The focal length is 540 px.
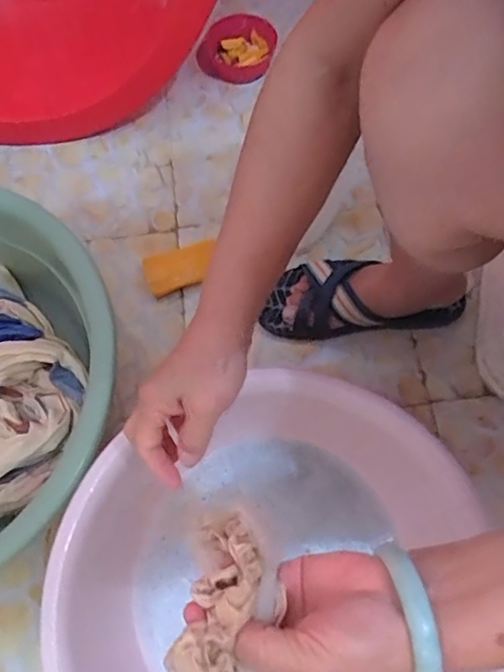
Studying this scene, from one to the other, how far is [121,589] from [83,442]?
0.163 meters

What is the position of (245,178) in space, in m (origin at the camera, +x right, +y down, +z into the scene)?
(-0.005, -0.114, 0.386)

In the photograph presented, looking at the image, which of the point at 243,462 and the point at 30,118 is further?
the point at 30,118

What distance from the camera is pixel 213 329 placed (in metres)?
0.388

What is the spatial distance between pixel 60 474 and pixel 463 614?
0.353 m

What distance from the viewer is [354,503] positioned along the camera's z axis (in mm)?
632

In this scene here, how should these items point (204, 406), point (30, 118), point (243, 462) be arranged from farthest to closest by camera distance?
1. point (30, 118)
2. point (243, 462)
3. point (204, 406)

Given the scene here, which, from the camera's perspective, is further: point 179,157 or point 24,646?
point 179,157

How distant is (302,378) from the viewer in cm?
54.0

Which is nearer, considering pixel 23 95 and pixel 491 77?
pixel 491 77

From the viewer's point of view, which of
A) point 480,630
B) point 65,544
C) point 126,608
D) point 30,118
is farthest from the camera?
point 30,118

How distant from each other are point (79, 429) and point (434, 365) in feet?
1.432

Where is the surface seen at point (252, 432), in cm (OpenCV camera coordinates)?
(0.0, 11.1, 61.9)

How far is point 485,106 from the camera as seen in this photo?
25.2 centimetres

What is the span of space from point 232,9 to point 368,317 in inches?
26.10

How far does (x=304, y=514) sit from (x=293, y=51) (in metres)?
0.483

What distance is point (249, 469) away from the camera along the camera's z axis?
0.624m

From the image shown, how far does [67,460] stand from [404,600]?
325mm

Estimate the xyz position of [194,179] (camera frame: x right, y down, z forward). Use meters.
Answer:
(-0.089, -0.239, 0.812)

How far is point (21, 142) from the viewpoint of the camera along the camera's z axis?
786 millimetres

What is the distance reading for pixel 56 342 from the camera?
62.4cm

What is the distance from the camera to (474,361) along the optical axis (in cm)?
68.8

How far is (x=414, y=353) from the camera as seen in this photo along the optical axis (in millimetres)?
699
